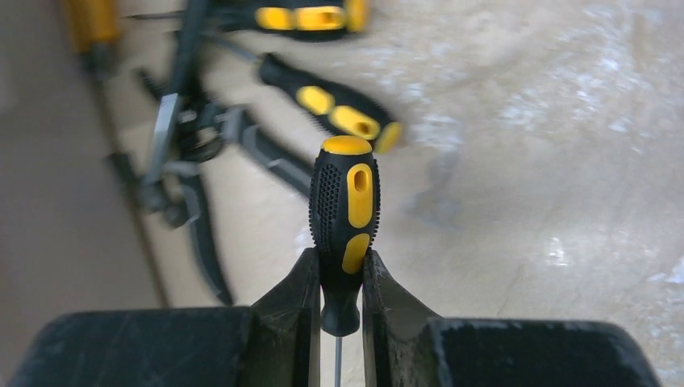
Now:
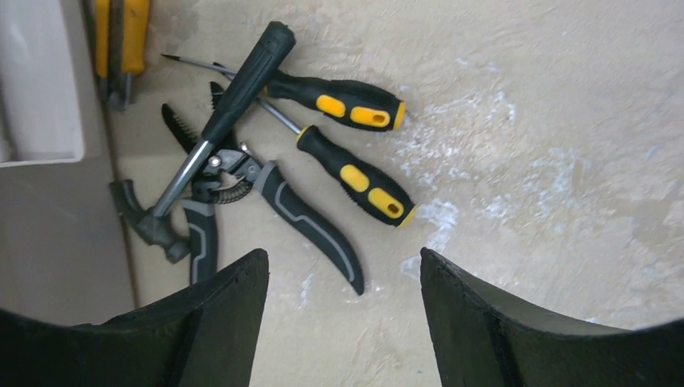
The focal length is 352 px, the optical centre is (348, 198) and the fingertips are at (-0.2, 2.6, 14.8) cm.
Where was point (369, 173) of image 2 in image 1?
[333, 92]
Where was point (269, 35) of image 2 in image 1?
out of view
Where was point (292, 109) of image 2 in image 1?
[252, 41]
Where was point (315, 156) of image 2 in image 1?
[282, 88]
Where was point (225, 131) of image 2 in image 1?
[184, 79]
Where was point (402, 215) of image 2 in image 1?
[378, 135]
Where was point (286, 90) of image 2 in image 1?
[230, 16]
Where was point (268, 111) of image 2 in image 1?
[227, 49]
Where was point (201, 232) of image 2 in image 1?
[192, 193]
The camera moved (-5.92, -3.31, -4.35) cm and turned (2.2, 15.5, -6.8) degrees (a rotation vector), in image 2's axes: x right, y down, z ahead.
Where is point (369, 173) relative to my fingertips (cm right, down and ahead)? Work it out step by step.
In image 1: (333, 92)
Lens distortion: small
Without the rotation = (333, 92) rotated by (-2.2, -15.5, 6.8) degrees = (248, 95)
Parallax in x = 248 - 369 = -121 px
Pixels from centre = 248 - 348 = -100 px
Depth = (focal length · move right - pixels from centre · move ahead) / parallax = (352 · (-5.92) - (-100) · (-4.35)) / (-121) = (-2083.84 - 435) / (-121) = -2518.84 / (-121) = 20.8 cm
Right of the camera = (x - centre x) · depth / focal length = (369 - 348) · 20.8 / 352 = 1.2 cm
Down from the camera = (y - centre y) · depth / focal length = (173 - 198) · 20.8 / 352 = -1.5 cm
From the fingertips = (right, down, depth) - fingertips = (1.2, -1.5, 20.8) - (-0.2, 2.6, 14.8) = (1.4, -4.1, 6.0) cm
Between the fingers? no
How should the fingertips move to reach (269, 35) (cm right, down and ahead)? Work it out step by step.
In image 1: out of view, so can't triangulate
Depth ≈ 19.3 cm
Right of the camera = (x - centre x) · depth / focal length = (269 - 348) · 19.3 / 352 = -4.3 cm
Down from the camera = (y - centre y) · depth / focal length = (35 - 198) · 19.3 / 352 = -8.9 cm
From the fingertips = (right, down, depth) - fingertips = (-4.3, -8.9, 19.3) - (-0.2, 2.6, 14.8) = (-4.1, -11.5, 4.5) cm
Between the fingers? no
